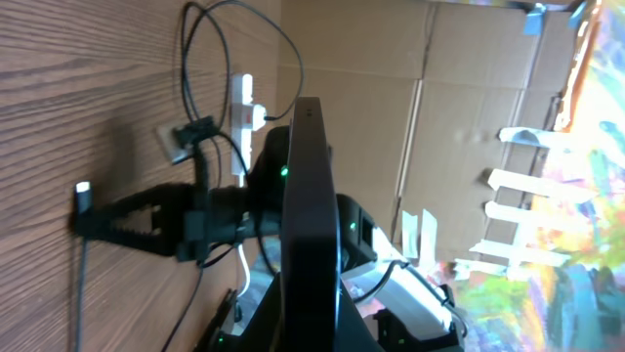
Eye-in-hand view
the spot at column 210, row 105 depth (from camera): 53.2 cm
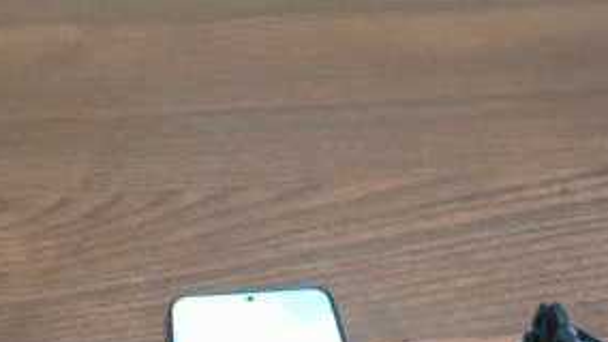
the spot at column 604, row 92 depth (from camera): 53.6 cm
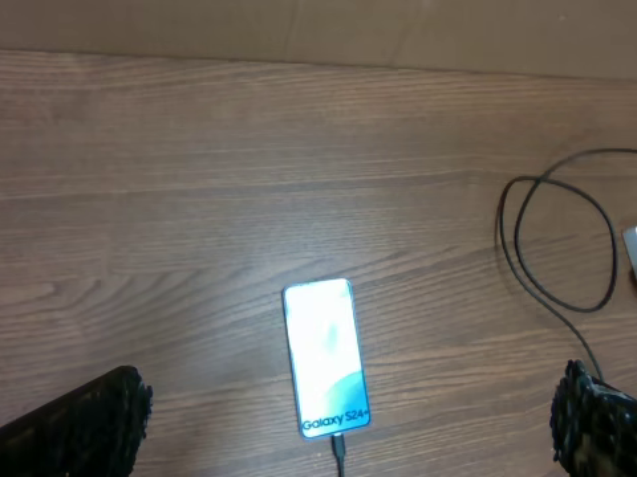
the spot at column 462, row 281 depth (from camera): 53.1 cm
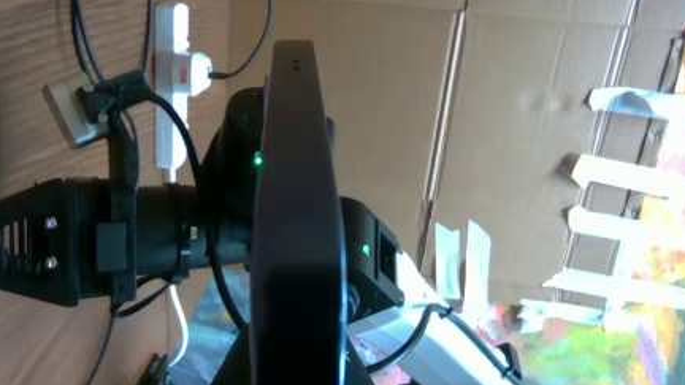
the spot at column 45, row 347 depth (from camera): 42.8 cm
